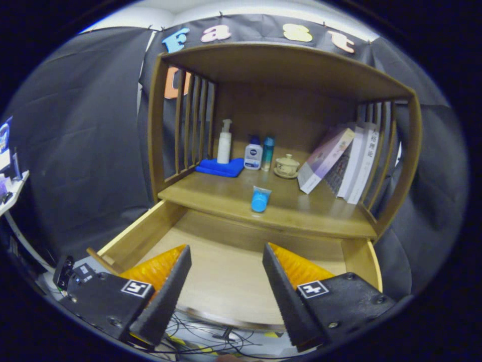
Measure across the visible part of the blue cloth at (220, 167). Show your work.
Actual span ≈ 16.1 cm
Opposite edges: (196, 167), (243, 167)
Span in pixels = 243 - 196 = 47 px
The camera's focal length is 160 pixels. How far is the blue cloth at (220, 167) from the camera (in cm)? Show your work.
Distance = focal length * actual span / span in pixels = 160 * 16.1 / 47 = 54.8 cm
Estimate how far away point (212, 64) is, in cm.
30.0
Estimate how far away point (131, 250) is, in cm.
25.8
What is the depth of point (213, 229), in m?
0.429
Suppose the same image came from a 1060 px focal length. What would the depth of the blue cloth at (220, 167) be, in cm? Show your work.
Distance = focal length * actual span / span in pixels = 1060 * 16.1 / 47 = 363.1 cm
